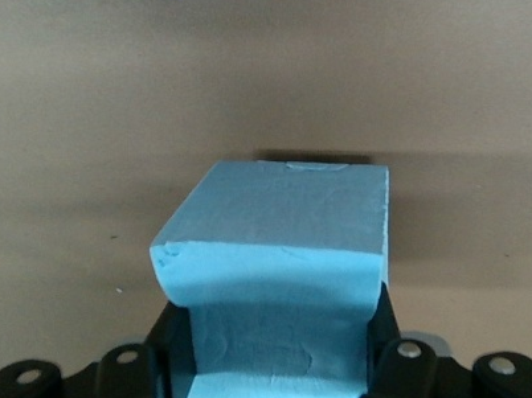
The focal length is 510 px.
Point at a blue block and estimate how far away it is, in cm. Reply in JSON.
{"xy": [274, 249], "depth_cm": 13.7}
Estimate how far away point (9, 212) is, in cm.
22.7
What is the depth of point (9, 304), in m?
0.25
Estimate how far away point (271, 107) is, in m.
0.19
